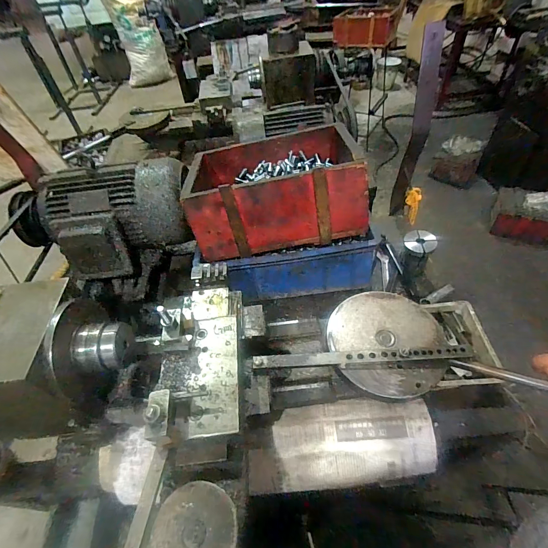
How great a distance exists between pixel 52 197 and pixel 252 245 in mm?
426

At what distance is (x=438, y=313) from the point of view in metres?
0.674

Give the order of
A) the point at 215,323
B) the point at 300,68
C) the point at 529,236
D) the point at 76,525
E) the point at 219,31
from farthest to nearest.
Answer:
the point at 219,31
the point at 529,236
the point at 300,68
the point at 76,525
the point at 215,323

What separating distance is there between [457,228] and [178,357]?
208.2 centimetres

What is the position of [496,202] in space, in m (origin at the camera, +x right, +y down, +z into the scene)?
(1.294, -0.414, 1.852)

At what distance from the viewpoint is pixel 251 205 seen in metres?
0.610

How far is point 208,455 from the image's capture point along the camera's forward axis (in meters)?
0.423

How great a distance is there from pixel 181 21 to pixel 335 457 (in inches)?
106.96

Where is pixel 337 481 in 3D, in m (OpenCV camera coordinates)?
(0.104, 0.340, 0.523)

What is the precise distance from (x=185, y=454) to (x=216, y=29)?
2746 millimetres

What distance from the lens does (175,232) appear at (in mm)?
694

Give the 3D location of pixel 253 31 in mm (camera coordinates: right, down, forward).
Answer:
(-151, -1810, 2376)

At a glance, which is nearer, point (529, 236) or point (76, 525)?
point (76, 525)

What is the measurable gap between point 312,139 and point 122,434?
72.5 cm

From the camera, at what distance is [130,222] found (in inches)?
26.34

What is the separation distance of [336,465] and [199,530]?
24.1cm

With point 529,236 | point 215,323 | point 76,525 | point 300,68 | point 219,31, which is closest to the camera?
point 215,323

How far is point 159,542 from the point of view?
360 mm

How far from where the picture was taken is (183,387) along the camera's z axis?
442 mm

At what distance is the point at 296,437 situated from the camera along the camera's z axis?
0.525 m

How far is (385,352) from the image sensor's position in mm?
499

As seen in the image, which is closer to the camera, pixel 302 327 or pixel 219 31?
pixel 302 327

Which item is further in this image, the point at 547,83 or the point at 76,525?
the point at 547,83
